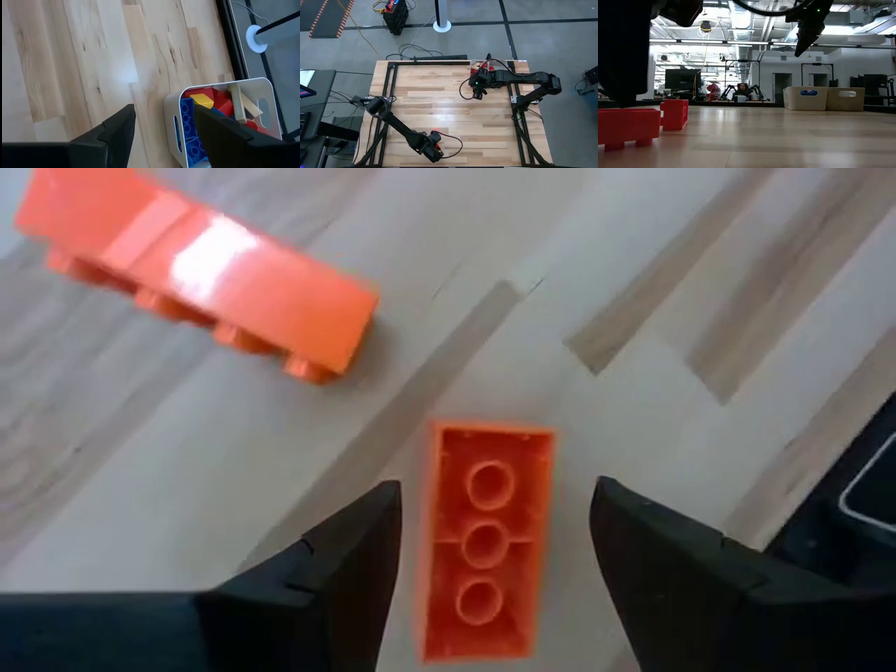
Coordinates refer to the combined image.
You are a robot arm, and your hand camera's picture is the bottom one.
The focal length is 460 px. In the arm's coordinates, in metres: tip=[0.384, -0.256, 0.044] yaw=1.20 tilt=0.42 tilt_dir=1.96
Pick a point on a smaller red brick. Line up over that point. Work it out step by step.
Smaller red brick: pixel (484, 535)
Spot straight below the gripper: (482, 496)
Error right in the image ~ 0.000 m
Error up in the image ~ -0.009 m
Image right, in the arm's axes = (cos(yaw), sin(yaw)) = (cos(1.20), sin(1.20)) = (0.362, 0.932)
Image up, in the arm's axes = (-sin(yaw), cos(yaw)) = (-0.932, 0.362)
Move = error right * image right + error up * image up = 0.000 * (0.362, 0.932) + (-0.009) * (-0.932, 0.362) = (0.008, -0.003) m
New position = tip + move = (0.384, -0.256) + (0.008, -0.003) = (0.392, -0.259) m
Length of the move = sqrt(0.008**2 + (-0.003)**2) = 0.009 m
Lined up to begin with (within 0.02 m)? 0.009 < 0.02, so yes
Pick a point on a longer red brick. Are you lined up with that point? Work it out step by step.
Longer red brick: pixel (204, 271)
Spot straight below the gripper: (482, 496)
Error right in the image ~ -0.062 m
Error up in the image ~ 0.052 m
Image right, in the arm's axes = (cos(yaw), sin(yaw)) = (cos(1.20), sin(1.20)) = (0.362, 0.932)
Image up, in the arm's axes = (-sin(yaw), cos(yaw)) = (-0.932, 0.362)
Move = error right * image right + error up * image up = -0.062 * (0.362, 0.932) + 0.052 * (-0.932, 0.362) = (-0.071, -0.039) m
New position = tip + move = (0.384, -0.256) + (-0.071, -0.039) = (0.313, -0.295) m
Length of the move = sqrt((-0.071)**2 + (-0.039)**2) = 0.081 m
Lined up (within 0.02 m)? 0.081 >= 0.02, so no
